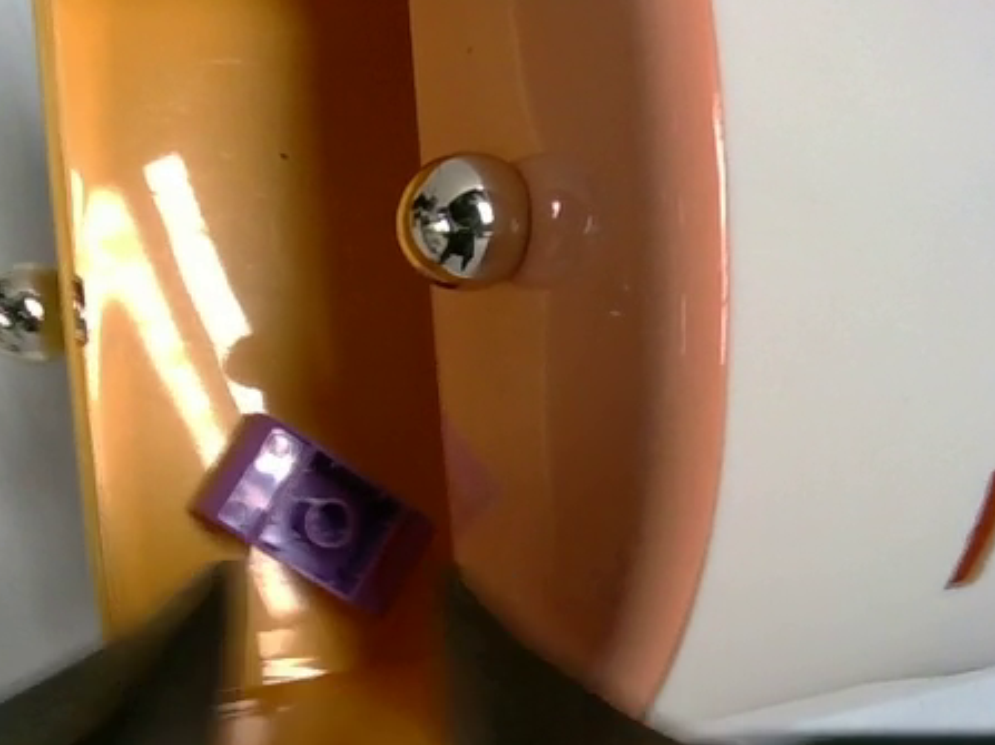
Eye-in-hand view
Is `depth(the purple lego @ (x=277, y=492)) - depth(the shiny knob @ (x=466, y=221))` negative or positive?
positive
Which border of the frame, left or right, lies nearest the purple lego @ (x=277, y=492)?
left
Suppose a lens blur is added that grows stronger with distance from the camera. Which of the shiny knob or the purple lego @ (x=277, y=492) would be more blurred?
the purple lego
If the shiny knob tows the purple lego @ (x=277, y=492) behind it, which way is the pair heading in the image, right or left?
right
